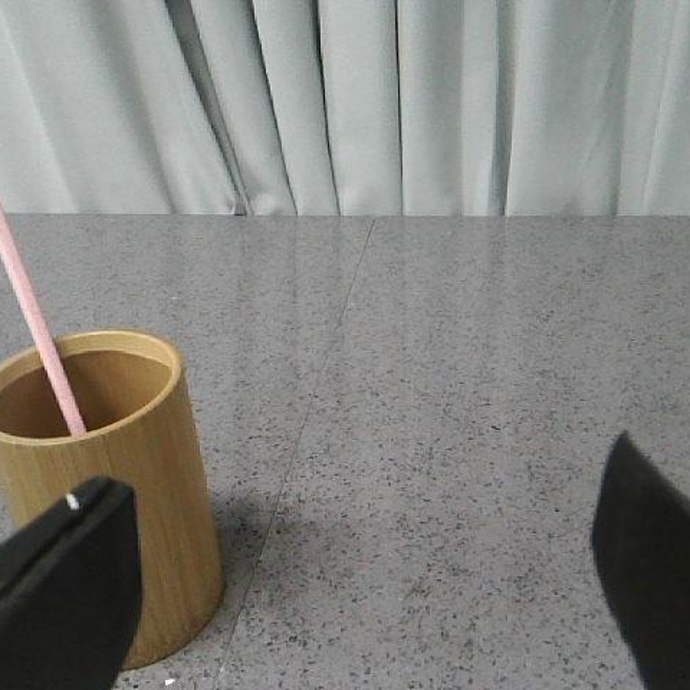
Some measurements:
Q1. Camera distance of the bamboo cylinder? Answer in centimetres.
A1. 32.6 centimetres

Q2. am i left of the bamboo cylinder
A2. no

